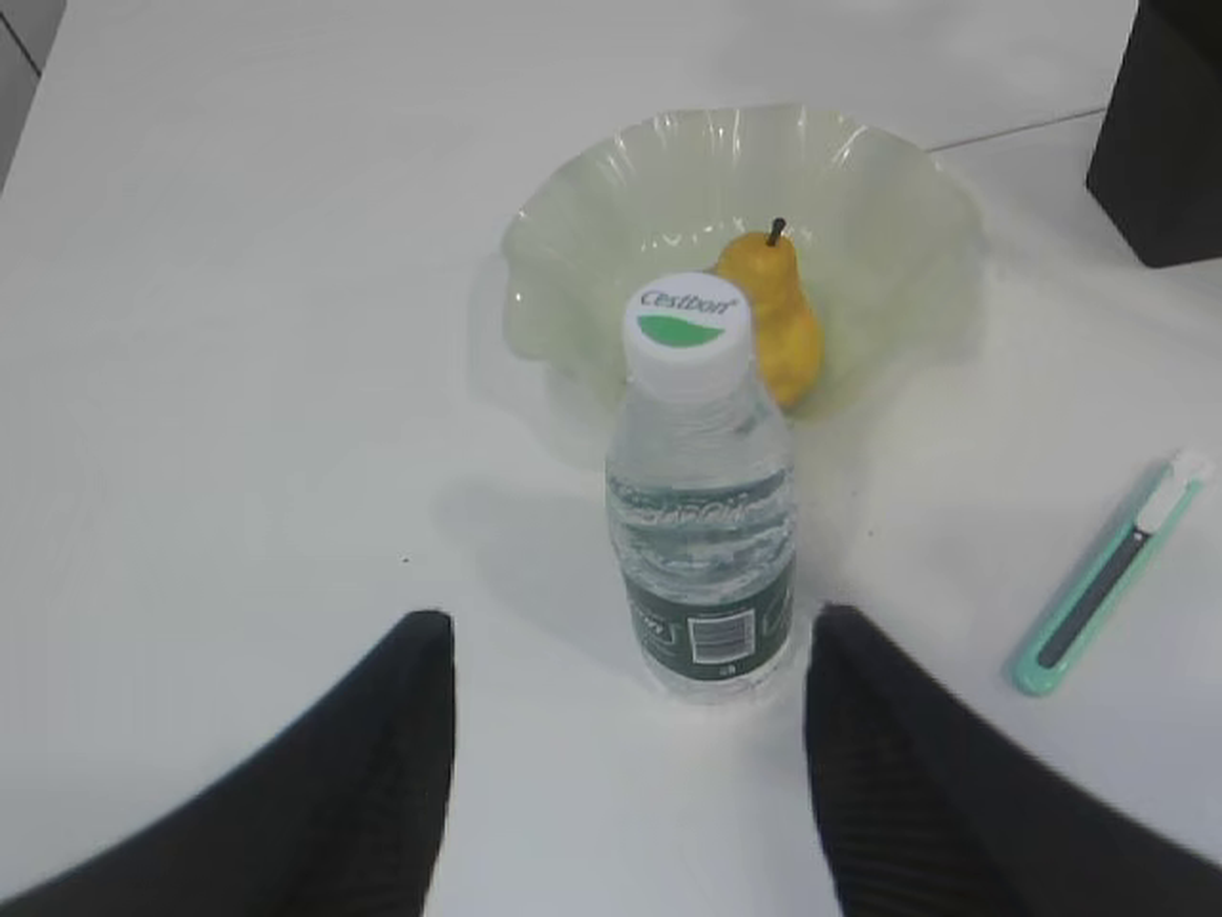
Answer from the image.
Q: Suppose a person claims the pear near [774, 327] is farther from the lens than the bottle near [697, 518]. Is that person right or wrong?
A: right
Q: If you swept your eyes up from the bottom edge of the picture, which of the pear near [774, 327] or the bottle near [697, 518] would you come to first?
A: the bottle
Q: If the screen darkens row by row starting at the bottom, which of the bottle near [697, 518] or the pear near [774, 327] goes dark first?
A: the bottle
